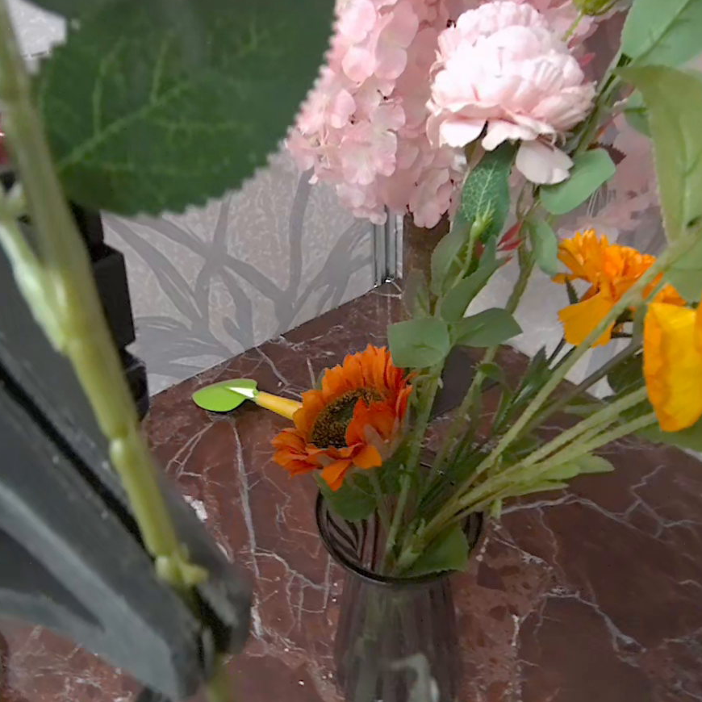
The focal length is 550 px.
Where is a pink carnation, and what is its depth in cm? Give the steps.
Pixel: (511, 89)
Edge pixels: (437, 61), (588, 113)
Size in the image = √((588 - 437)² + (113 - 61)²) = 160 px
True size ≈ 7.1 cm
Depth = focal length · true size / size in the image = 550 · 7.1 / 160 = 24.4 cm
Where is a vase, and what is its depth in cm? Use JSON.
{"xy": [398, 613], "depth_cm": 33.7}
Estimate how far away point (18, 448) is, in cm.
7.8
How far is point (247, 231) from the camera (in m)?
0.81
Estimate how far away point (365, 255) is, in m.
0.94
